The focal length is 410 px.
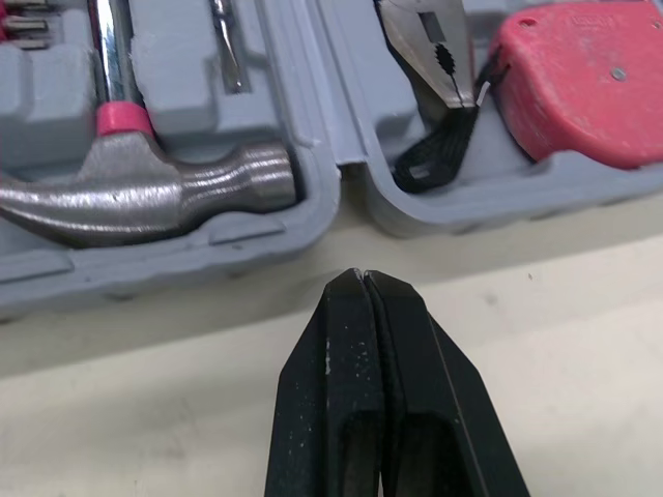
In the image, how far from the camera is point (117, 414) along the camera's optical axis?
8.8 cm

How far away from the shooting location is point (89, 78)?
9.6 cm

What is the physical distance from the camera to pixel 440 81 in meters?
0.109

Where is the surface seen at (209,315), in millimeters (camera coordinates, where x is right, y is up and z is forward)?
(-29, -15, 96)

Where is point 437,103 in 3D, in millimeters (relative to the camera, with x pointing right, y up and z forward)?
(29, 40, 109)

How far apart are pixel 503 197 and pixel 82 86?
10.5cm

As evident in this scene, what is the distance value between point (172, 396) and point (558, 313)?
0.100m

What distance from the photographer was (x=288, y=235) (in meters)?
0.086

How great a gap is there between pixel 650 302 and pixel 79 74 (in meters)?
0.161

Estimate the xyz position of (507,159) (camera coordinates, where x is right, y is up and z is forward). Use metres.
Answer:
(0.052, 0.027, 0.118)

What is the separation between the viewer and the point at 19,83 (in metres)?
0.090

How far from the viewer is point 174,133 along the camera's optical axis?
99 mm

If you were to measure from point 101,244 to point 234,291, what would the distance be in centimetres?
3.1

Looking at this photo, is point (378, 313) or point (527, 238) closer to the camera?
point (378, 313)

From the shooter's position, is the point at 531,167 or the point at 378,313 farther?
the point at 531,167

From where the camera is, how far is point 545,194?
0.334ft

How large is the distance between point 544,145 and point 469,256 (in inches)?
1.53

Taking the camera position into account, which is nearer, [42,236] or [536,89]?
[42,236]

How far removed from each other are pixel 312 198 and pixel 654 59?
0.380 feet

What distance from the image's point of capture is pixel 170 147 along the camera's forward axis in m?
0.100

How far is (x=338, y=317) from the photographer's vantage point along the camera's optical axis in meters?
0.073
